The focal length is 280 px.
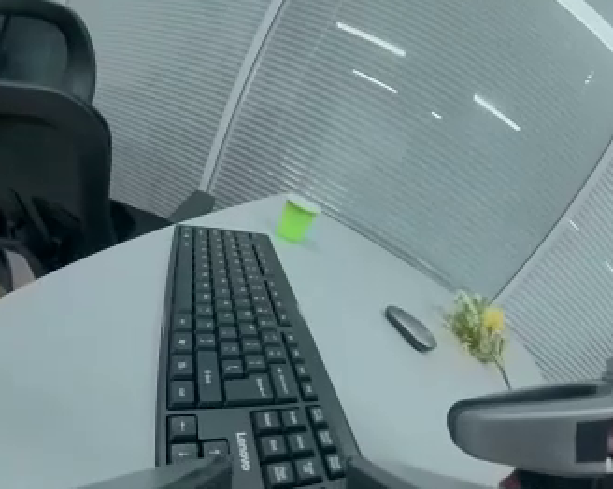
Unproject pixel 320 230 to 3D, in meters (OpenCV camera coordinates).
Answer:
(0.035, -0.036, 0.725)

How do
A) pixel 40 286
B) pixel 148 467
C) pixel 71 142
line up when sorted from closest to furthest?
pixel 148 467 → pixel 40 286 → pixel 71 142

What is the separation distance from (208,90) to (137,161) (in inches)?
15.69

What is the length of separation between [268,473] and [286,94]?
95.5 centimetres

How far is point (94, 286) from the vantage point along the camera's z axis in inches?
8.90

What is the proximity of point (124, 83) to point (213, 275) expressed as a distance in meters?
1.126

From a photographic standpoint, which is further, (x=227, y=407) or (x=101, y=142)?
(x=101, y=142)

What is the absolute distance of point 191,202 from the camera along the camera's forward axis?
818 millimetres

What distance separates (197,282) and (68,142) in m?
0.252

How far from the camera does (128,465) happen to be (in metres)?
0.111

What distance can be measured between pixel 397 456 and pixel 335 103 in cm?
88.8

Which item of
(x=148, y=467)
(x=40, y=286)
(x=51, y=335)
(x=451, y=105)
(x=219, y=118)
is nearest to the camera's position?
(x=148, y=467)

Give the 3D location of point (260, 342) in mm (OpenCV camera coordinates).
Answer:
(-39, 82, 224)

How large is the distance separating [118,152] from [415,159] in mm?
1094

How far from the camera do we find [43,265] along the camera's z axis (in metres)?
0.457

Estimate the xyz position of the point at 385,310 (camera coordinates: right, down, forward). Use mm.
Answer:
(138, 109, 467)

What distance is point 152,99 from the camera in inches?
37.53

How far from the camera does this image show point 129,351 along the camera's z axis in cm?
18.4

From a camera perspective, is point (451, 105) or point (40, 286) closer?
point (40, 286)

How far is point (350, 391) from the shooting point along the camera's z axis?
0.258 metres

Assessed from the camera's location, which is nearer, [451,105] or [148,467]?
[148,467]

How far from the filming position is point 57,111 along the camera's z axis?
0.830 feet

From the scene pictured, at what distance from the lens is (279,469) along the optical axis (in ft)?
0.424
